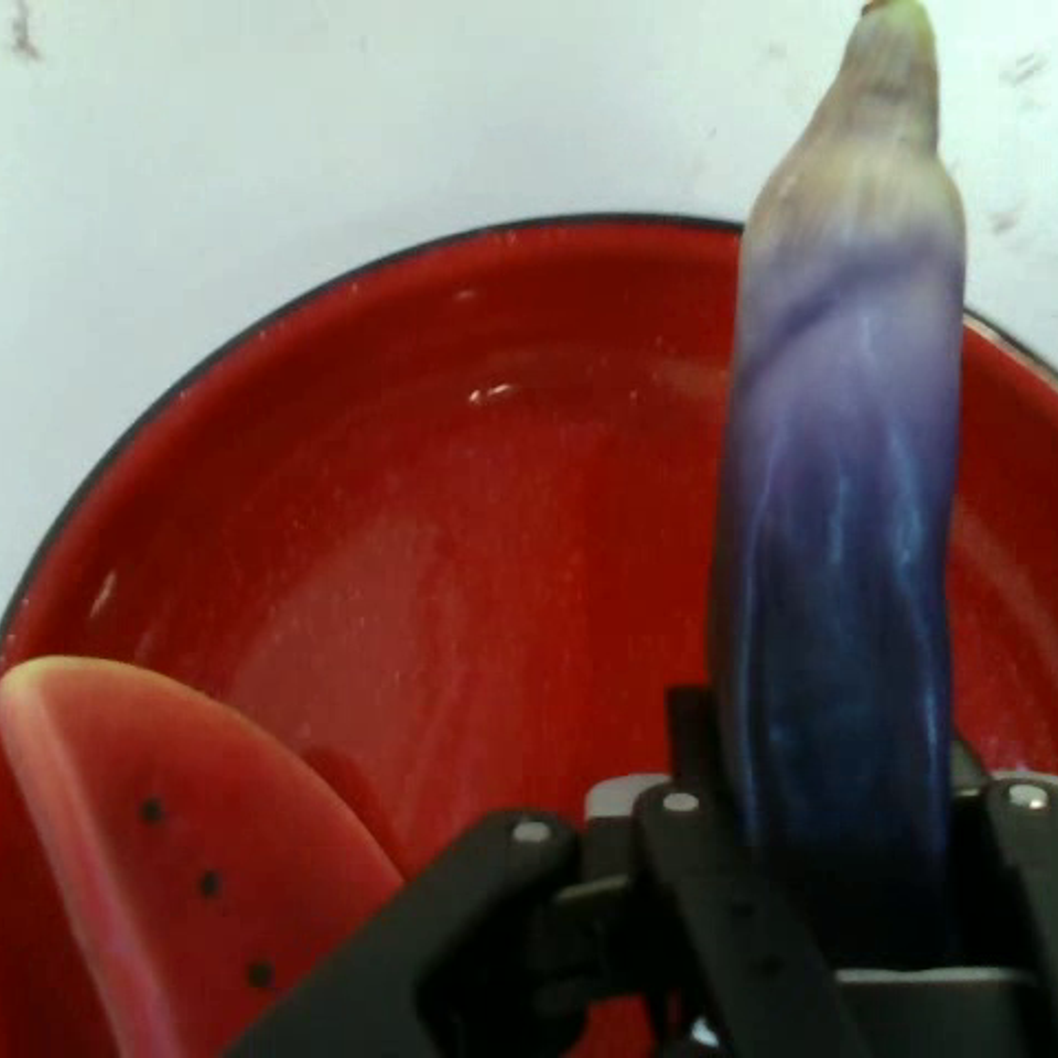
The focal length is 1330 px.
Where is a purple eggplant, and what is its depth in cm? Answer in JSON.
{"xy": [829, 618], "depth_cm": 14.3}
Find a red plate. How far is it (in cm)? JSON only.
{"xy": [408, 527], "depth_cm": 28.6}
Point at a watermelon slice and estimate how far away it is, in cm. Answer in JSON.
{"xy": [212, 865], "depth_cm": 21.7}
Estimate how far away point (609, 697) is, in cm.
27.5
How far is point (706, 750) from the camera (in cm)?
15.5
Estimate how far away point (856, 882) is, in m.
0.142
